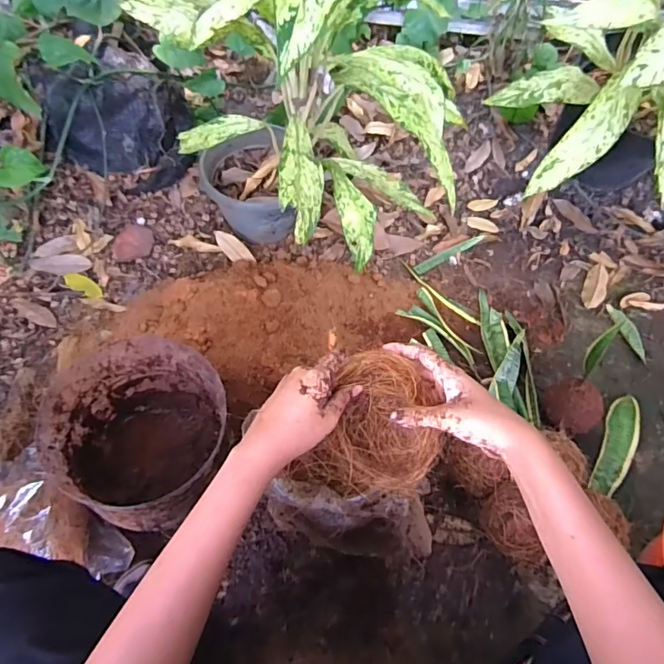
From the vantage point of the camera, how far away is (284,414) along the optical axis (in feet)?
1.432

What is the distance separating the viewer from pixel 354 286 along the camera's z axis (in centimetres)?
104.2

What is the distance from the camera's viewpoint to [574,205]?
116.1 centimetres

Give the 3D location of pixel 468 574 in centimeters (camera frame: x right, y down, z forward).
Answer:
(21.7, 38.5, 76.7)

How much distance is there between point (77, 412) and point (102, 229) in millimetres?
517

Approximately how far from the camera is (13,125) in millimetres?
1025

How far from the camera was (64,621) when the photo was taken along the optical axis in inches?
14.94

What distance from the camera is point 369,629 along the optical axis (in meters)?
0.732

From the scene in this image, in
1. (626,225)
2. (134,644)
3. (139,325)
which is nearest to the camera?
(134,644)

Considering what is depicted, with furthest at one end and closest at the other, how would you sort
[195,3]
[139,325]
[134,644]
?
[139,325], [195,3], [134,644]

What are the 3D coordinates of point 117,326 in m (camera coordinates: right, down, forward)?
(-0.447, -0.012, 1.005)

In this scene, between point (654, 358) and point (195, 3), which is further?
point (654, 358)

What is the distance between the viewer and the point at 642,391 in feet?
3.090

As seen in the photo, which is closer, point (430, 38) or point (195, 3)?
point (195, 3)

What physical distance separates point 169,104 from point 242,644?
111.0 centimetres

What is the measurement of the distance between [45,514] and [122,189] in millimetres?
702

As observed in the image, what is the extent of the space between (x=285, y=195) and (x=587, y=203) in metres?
0.815

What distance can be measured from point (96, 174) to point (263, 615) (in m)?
0.986

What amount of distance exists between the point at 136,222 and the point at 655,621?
111.7 centimetres

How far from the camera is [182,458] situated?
821mm

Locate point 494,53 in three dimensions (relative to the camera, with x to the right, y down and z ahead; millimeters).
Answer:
(422, -724, 1252)

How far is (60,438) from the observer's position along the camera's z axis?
0.688 meters

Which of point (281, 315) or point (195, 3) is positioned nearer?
point (195, 3)
